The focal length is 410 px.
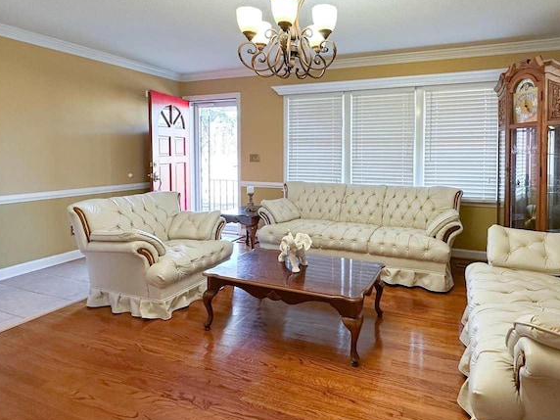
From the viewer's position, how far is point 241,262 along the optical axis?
3.23 metres

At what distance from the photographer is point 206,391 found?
2.22 meters

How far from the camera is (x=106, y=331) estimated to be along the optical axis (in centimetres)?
299

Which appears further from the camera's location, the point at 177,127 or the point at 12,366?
the point at 177,127

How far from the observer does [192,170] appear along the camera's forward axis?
22.8 ft

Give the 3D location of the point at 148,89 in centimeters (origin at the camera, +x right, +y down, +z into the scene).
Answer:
(-192, -175, 592)

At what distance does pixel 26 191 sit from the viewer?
4.40m

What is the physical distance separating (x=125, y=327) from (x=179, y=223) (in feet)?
4.20

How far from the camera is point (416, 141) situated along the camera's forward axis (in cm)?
509

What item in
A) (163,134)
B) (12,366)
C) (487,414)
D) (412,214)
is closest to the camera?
(487,414)

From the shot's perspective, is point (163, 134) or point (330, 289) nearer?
point (330, 289)

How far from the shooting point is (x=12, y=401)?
2.13 meters

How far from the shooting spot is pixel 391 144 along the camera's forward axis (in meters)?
5.23

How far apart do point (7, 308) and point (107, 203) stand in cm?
118

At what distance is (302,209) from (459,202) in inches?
71.9

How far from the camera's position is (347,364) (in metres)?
2.48

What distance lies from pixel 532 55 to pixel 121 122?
510 cm

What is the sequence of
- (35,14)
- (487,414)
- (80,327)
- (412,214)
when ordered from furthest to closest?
(412,214) → (35,14) → (80,327) → (487,414)

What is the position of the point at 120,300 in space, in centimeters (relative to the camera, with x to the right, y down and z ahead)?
(-131, 74, 333)

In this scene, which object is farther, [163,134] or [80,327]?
[163,134]

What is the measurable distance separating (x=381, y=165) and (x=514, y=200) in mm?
1676

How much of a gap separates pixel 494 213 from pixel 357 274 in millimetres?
2765

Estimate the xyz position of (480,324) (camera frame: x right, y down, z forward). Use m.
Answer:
(1.00, 0.57, 2.02)
